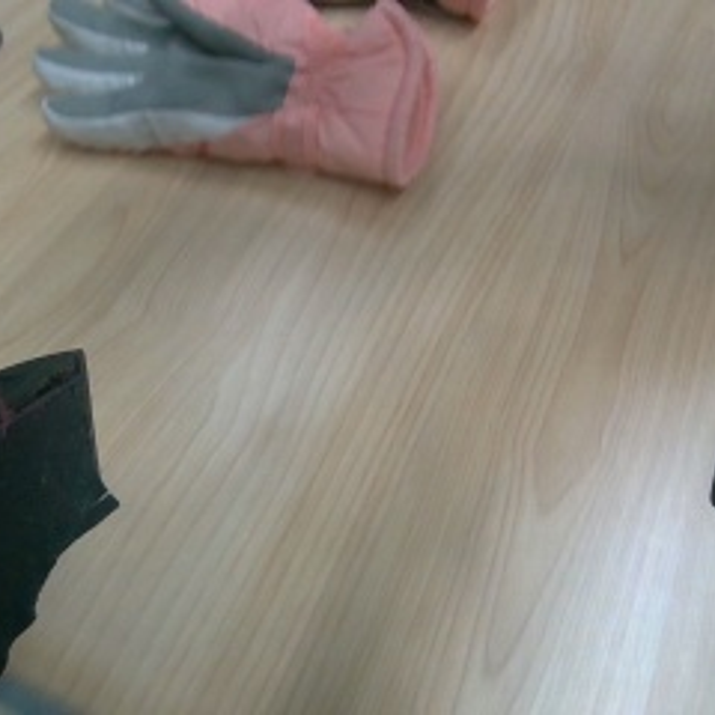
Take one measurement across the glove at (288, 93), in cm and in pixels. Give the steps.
True size ≈ 18.8 cm
Edge pixels: (55, 93), (433, 93)
Size in pixels = 433 − 55 = 378 px
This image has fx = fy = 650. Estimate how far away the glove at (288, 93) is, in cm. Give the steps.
Depth = focal length × true size ÷ size in pixels = 650 × 18.8 ÷ 378 = 32.3 cm
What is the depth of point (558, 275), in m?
0.285
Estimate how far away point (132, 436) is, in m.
0.245
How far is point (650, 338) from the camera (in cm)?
26.7
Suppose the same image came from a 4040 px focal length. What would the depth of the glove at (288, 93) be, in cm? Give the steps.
Depth = focal length × true size ÷ size in pixels = 4040 × 18.8 ÷ 378 = 200.9 cm
